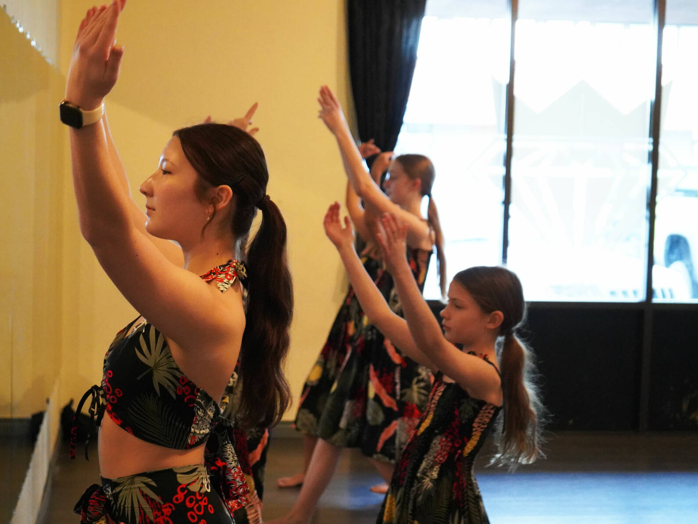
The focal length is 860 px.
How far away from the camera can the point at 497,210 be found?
538cm

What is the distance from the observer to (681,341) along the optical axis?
549cm

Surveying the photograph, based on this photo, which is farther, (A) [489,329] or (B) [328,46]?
(B) [328,46]

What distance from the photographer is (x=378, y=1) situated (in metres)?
5.00

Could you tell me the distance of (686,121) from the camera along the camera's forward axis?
5519 mm

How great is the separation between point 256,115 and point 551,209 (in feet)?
6.35

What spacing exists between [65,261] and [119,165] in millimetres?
3154

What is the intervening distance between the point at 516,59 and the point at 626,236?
131cm

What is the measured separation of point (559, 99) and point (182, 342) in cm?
465

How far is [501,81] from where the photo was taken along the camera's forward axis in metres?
5.35

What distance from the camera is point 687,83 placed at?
18.1 ft

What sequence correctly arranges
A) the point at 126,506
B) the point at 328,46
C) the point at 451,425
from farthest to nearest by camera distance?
the point at 328,46
the point at 451,425
the point at 126,506

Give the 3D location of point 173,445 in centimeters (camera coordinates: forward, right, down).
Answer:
(129, -27, 28)

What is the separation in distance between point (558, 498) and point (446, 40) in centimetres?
279

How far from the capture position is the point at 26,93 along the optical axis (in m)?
2.62

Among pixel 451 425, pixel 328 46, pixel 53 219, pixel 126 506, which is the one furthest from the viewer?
pixel 328 46

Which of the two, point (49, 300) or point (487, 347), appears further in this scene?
point (49, 300)

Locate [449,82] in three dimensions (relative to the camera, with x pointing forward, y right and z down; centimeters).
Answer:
(531, 61, -110)

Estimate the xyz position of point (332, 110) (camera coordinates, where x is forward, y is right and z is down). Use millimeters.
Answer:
(2814, -54, -497)

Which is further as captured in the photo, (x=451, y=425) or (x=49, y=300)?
(x=49, y=300)

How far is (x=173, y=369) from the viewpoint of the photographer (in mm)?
1251

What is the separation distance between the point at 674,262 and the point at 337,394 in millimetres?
2884

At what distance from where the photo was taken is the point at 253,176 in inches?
57.2
